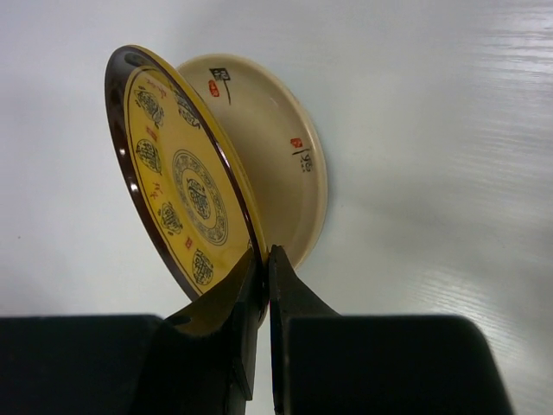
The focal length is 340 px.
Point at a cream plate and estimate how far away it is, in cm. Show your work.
Location: (282, 148)
Endpoints: (224, 54), (317, 239)
Size in the image = sqrt((317 - 224)^2 + (239 - 54)^2) = 207 px
True size ≈ 11.5 cm
Distance from the camera = focal length * true size / size in the image = 340 * 11.5 / 207 = 18.9 cm
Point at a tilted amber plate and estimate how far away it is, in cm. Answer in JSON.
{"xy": [177, 181], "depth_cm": 18.6}
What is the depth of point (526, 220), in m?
0.159
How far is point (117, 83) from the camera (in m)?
0.164
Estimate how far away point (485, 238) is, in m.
0.169
